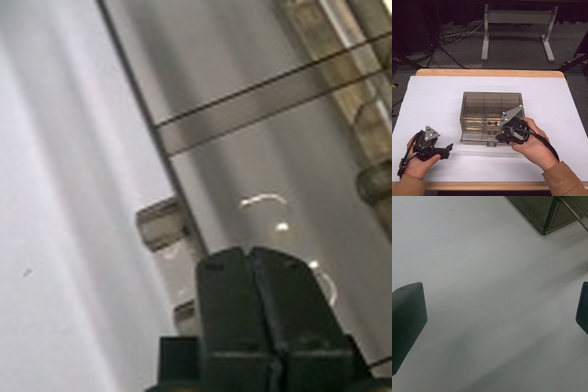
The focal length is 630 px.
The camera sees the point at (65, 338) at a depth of 18.8 cm.
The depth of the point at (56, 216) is 20.2 cm.
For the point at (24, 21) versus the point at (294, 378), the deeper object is the point at (24, 21).
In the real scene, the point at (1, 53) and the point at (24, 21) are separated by 1.5 cm, point to point.
